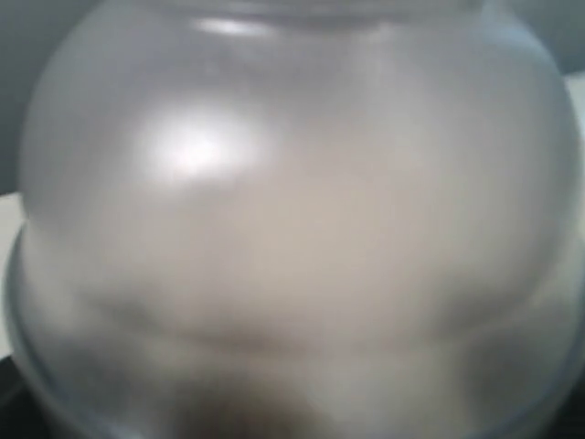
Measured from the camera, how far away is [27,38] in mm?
670

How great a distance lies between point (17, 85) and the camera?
2.302 ft

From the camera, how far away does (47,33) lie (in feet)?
2.20

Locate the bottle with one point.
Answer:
[292, 211]

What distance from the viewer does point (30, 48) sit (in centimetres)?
67.8
